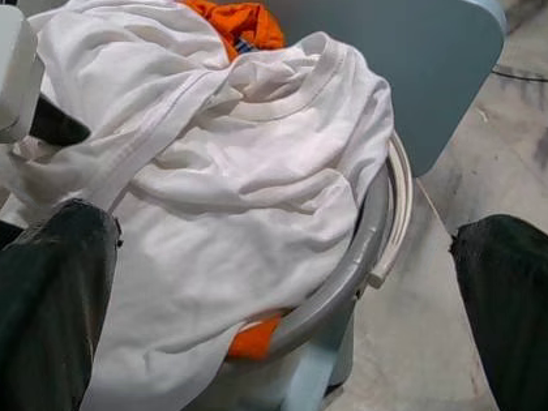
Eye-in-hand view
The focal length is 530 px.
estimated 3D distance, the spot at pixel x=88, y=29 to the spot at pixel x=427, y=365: 76.8 centimeters
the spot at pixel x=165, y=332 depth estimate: 27.1 centimeters
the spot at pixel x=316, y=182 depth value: 34.4 centimeters
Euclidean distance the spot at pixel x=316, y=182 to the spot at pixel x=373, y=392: 61.8 centimeters
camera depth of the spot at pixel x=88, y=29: 34.2 centimeters
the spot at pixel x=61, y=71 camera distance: 31.1 centimeters
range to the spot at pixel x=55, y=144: 28.4 centimeters
